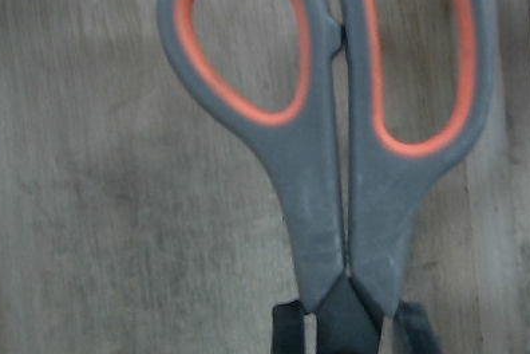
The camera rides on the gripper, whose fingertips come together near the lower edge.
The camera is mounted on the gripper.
Aiming the tool tip at the scissors located at (348, 282) without moving forward requires 0.1 cm left and 2.2 cm up.
Along the gripper's own axes, the handle located at (394, 172) is offset from the fingertips by 0.9 cm right, 4.8 cm up and 1.5 cm back.
The distance from the camera to the scissors located at (348, 282) comes out to 14.4 cm.
